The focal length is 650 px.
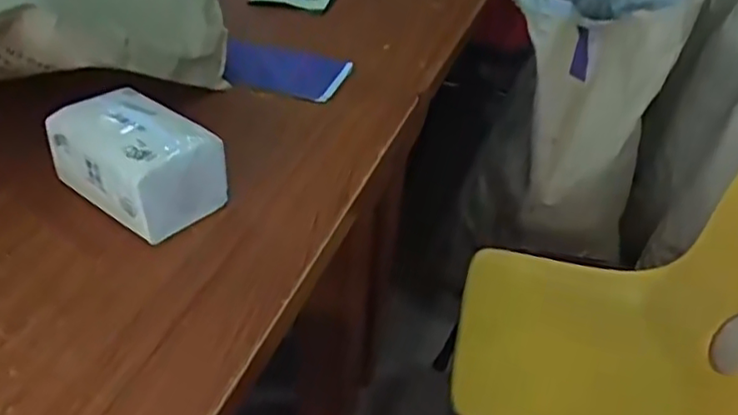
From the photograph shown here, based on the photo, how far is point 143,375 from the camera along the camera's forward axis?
0.431m

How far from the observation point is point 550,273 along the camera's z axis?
0.983 meters

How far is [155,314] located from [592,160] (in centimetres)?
81.3

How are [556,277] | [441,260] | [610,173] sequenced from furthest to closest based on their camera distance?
[441,260]
[610,173]
[556,277]

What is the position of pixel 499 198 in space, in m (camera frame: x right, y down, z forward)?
(0.229, -0.015, 1.146)

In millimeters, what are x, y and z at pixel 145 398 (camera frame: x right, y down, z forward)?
(-142, 122, 416)

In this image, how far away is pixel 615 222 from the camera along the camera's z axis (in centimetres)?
116.3

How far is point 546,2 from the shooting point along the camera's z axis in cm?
103.4

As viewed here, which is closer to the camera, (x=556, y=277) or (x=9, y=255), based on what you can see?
(x=9, y=255)

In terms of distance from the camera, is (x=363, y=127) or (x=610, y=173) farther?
(x=610, y=173)

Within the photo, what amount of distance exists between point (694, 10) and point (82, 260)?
3.248 feet

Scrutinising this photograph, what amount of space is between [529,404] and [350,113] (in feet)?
1.276

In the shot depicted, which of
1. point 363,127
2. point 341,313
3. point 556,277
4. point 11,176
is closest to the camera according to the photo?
point 11,176

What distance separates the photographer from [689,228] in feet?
3.687

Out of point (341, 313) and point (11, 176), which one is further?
point (341, 313)

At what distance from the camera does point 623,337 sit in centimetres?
97.4

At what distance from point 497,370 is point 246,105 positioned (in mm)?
420

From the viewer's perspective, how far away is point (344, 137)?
0.690 metres

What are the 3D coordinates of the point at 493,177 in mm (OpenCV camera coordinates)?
(214, -51, 1121)

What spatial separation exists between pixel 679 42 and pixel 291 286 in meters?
0.899

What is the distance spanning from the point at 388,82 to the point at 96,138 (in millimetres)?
379

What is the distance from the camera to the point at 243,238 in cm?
55.2

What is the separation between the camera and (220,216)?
0.565 meters
